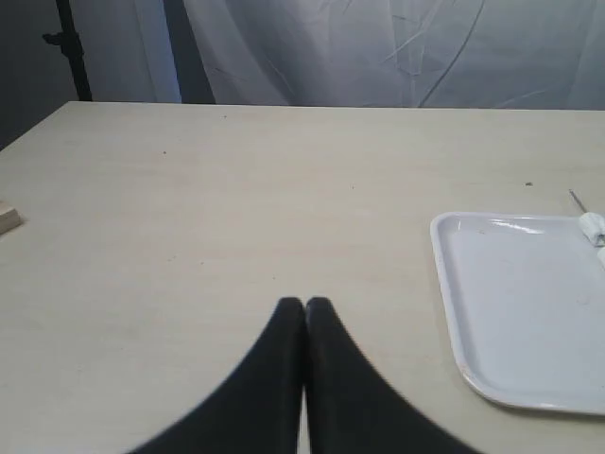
> how far is it the point at (379, 61) to the tray @ (510, 313)
Approximately 0.536 m.
> Where along the depth axis is the tray @ (510, 313), counting from the camera?
Approximately 0.336 m.
> From this vantage point, how far off is the point at (530, 275)?
Approximately 0.369 m.
> camera to the point at (379, 61) longer than camera to the point at (346, 270)? Answer yes or no.
Yes.
> Could you figure out which of the point at (215, 316) and the point at (16, 209) is farther away?
The point at (16, 209).
> checking depth order, the point at (154, 235) or the point at (458, 350) nearer the camera?
The point at (458, 350).
